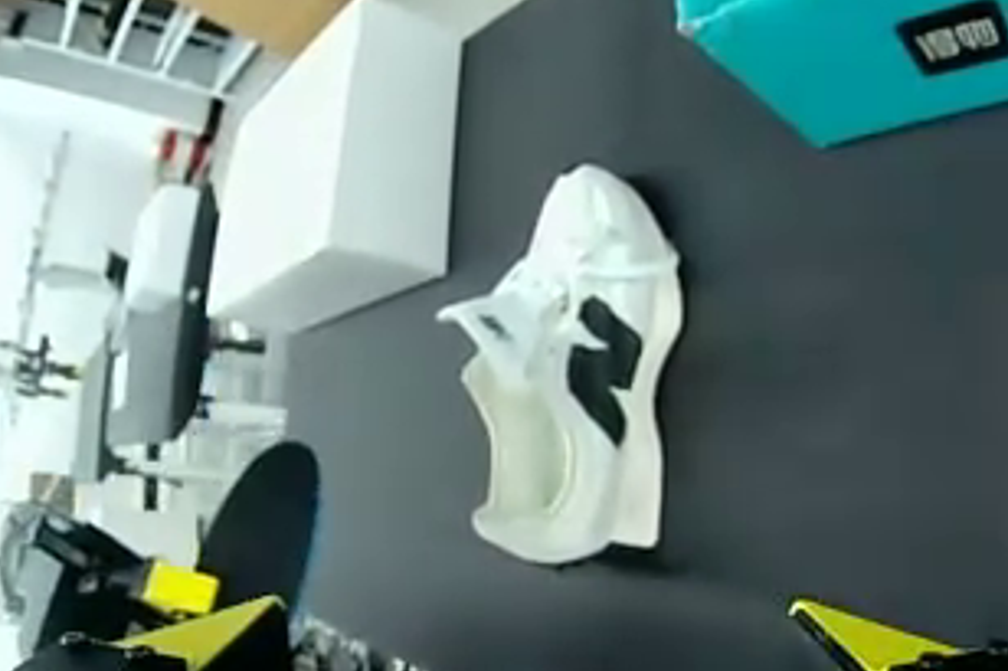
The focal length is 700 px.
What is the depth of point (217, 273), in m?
0.868
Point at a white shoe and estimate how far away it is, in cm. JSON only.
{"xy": [577, 332], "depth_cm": 45.4}
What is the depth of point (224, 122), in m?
4.479
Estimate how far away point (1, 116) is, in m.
3.510
